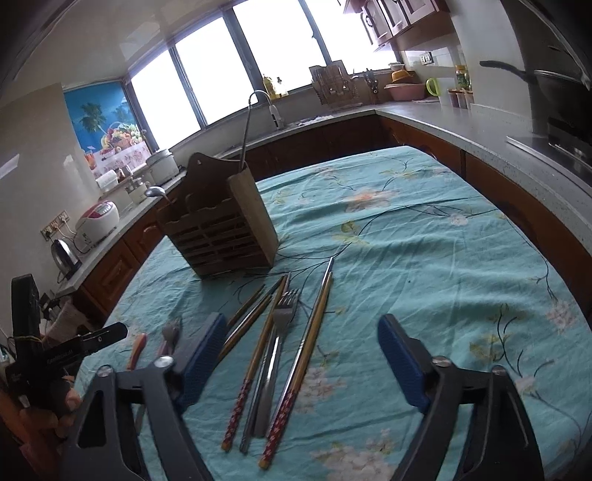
Q: How much farther off is the ladle at x=155, y=191 than the steel fork at x=283, y=315 in cm? Just the number.
A: 5.9
Q: Based on this photo, what's the distance between the wooden utensil holder at x=222, y=229 and the spot at pixel x=338, y=347 in cm? Just the number.
A: 20.7
Q: What distance is the wooden utensil holder at x=222, y=229 from the camera at in cm? Just the number.
A: 29.2
Q: Along the viewing direction, how far away is the grey counter at x=463, y=130 in cm? Just the number.
A: 41.8
Q: What's the depth to the spot at pixel x=406, y=114 in cm? Just the number.
A: 72.8
Q: does the camera sit more than 8.5 cm from the spot at pixel x=141, y=412
A: Yes.
Q: How far into the scene is the spot at pixel x=472, y=154, counting from the camera in cm? Just the number.
A: 36.3
